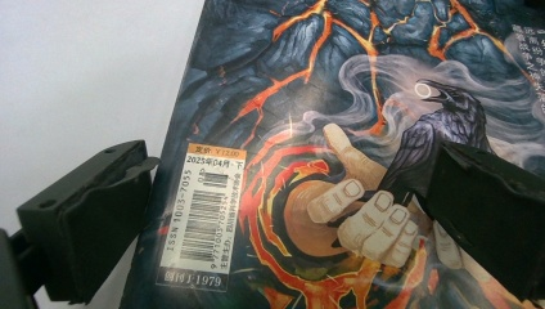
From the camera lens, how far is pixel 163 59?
0.373ft

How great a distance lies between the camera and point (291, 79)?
9.9 centimetres

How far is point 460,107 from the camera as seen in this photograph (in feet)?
0.34

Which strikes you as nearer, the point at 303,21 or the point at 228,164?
the point at 228,164

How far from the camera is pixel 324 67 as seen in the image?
10.3 centimetres

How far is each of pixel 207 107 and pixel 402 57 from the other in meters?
0.08

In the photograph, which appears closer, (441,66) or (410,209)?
(410,209)

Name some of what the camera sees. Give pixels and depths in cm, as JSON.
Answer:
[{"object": "barcode label", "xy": [202, 215], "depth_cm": 7.9}, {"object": "white table", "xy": [84, 70], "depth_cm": 10.8}, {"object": "magazine", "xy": [360, 97], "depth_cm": 9.9}]

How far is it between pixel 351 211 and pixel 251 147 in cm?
3.6

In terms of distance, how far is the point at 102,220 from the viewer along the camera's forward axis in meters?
0.06

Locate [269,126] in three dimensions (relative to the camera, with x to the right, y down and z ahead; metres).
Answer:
(-0.001, -0.009, 0.091)

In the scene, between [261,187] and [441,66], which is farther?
[441,66]

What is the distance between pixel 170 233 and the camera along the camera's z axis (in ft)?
0.25

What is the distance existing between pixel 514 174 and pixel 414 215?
27 mm

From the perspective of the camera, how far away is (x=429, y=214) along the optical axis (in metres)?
0.09

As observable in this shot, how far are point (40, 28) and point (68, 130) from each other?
5.2 cm

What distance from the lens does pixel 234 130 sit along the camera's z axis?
0.09 metres

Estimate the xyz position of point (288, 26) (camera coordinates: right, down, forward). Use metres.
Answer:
(0.006, -0.050, 0.109)
